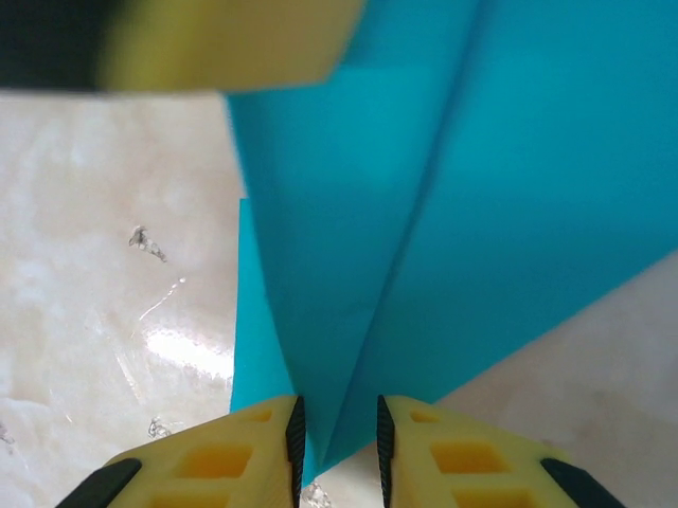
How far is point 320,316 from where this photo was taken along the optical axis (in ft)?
0.352

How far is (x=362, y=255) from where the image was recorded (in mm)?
104

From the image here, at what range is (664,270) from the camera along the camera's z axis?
0.090 metres

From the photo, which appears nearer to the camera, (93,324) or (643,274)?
(643,274)

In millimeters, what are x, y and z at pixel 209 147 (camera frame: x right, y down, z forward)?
(-34, -29, 110)

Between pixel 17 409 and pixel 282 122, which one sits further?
pixel 17 409

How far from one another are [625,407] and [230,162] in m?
0.112

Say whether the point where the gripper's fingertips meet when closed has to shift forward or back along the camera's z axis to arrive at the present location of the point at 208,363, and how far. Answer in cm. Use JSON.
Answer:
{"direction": "forward", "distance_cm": 2.1}

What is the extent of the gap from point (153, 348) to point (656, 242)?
128 mm

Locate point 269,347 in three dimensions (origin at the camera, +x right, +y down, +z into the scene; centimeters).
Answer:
(-1.8, 2.4, 11.0)

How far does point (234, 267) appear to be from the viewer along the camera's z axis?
111 millimetres

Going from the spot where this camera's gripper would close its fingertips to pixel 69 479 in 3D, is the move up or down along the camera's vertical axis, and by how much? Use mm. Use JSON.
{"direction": "down", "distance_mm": 33}

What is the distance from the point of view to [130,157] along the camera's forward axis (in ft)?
0.376

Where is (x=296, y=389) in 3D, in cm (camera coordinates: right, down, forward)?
(-1.1, 3.5, 11.0)

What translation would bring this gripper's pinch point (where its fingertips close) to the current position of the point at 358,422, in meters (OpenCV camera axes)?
(0.004, 0.007, 0.014)

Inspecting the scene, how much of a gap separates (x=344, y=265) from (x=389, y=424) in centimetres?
4.1

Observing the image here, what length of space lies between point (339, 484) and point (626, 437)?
0.070m

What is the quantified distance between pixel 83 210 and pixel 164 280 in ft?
0.107

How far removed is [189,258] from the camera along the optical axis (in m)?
0.113

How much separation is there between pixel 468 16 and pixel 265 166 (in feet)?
0.196

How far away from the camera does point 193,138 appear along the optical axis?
111mm

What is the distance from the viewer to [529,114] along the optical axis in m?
0.094

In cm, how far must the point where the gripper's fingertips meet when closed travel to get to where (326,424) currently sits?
1.8

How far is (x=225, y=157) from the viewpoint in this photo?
0.358ft
